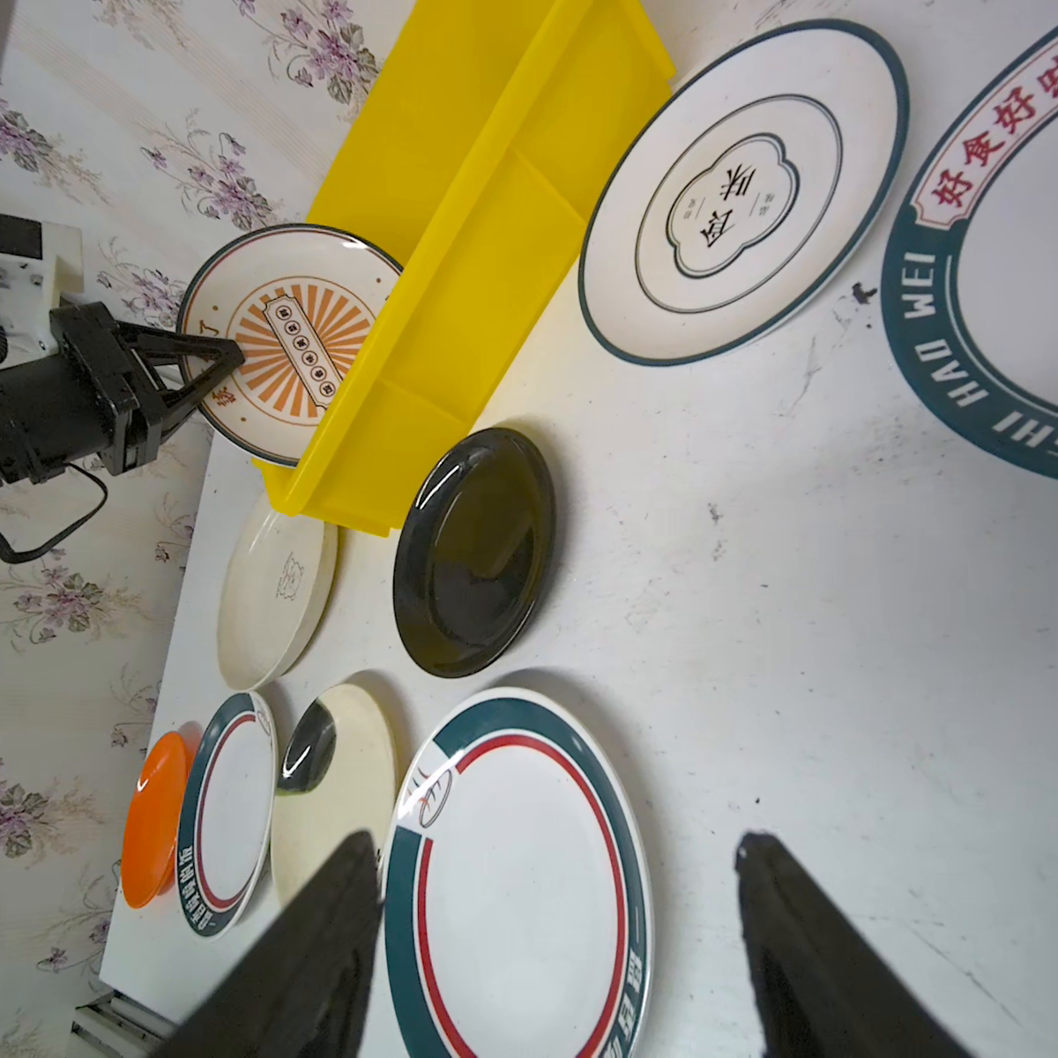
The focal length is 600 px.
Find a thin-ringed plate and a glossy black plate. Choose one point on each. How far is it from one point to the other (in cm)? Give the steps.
Thin-ringed plate: at (290, 292), depth ~ 44.3 cm
Glossy black plate: at (473, 560), depth ~ 38.6 cm
Offset across the image ~ 23.4 cm
Depth offset = 44.3 - 38.6 = 5.7 cm
Straight-line distance = sqrt(offset across the image**2 + depth offset**2) = sqrt(23.4**2 + 5.7**2) = 24.1 cm
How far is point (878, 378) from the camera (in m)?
0.248
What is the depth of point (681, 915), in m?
0.242
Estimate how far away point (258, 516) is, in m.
0.616
